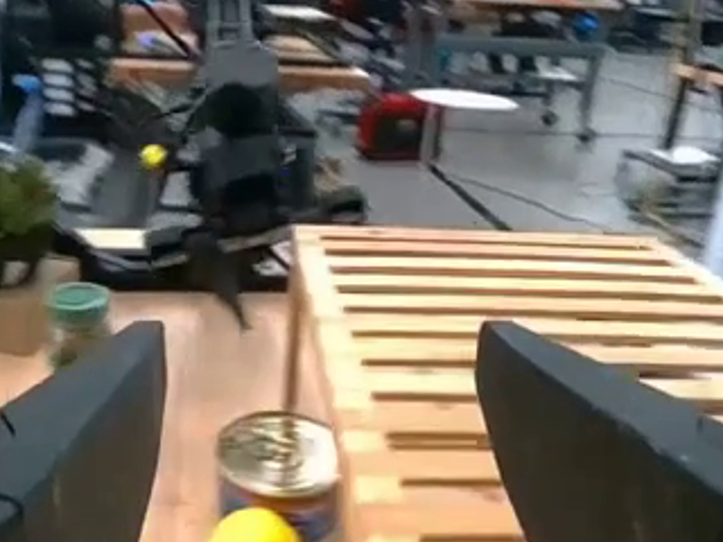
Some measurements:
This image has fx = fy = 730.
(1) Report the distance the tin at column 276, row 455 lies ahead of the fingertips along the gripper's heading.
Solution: 28.5cm
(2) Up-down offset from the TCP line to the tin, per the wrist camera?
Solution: 23.7cm down
